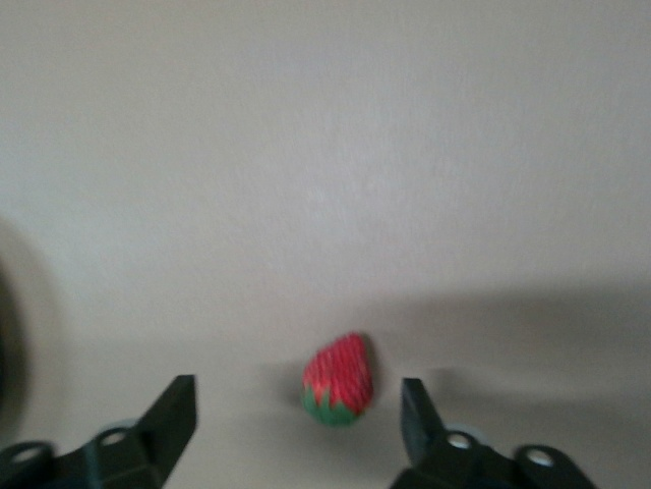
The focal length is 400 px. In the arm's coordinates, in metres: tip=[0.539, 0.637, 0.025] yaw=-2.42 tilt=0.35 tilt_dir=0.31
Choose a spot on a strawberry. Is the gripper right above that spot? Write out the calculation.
Strawberry: at (338, 381)
Where the gripper would land: (313, 379)
Error right in the image ~ 0.011 m
Error up in the image ~ 0.000 m
Image right, in the arm's axes = (cos(yaw), sin(yaw)) = (cos(-2.42), sin(-2.42)) = (-0.751, -0.661)
Image up, in the arm's axes = (-sin(yaw), cos(yaw)) = (0.661, -0.751)
Move = error right * image right + error up * image up = 0.011 * (-0.751, -0.661) + 0.000 * (0.661, -0.751) = (-0.008, -0.007) m
Target = tip + move = (0.539, 0.637) + (-0.008, -0.007) = (0.531, 0.630) m
Distance to move = sqrt((-0.008)**2 + (-0.007)**2) = 0.011 m
Lined up (within 0.02 m)? 0.011 < 0.02, so yes
